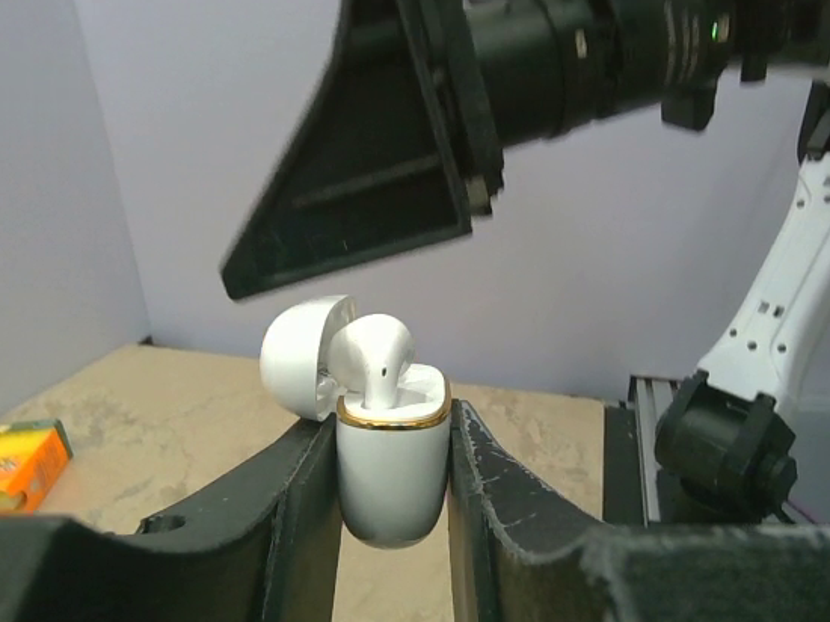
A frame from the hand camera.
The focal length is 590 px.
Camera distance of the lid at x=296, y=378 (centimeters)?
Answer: Depth: 10.7 centimeters.
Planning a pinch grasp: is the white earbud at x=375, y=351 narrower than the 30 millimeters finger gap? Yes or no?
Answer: Yes
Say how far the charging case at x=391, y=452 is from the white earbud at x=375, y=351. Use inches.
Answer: About 0.8 inches, straight-line.
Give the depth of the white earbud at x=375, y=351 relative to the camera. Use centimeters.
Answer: Close to 11.3 centimeters.
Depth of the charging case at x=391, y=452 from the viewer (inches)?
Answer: Roughly 4.2 inches from the viewpoint.
